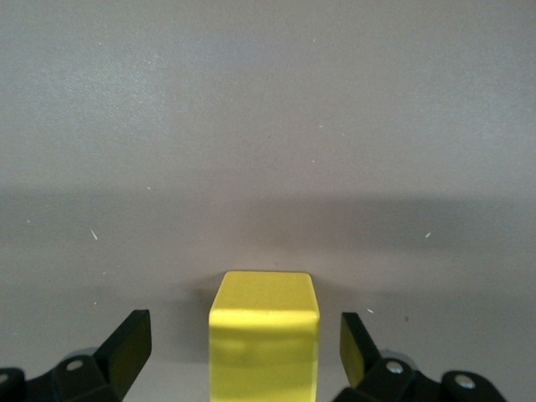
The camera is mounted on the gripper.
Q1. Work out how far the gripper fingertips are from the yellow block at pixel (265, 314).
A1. Around 2.2 centimeters to the yellow block at pixel (265, 314).

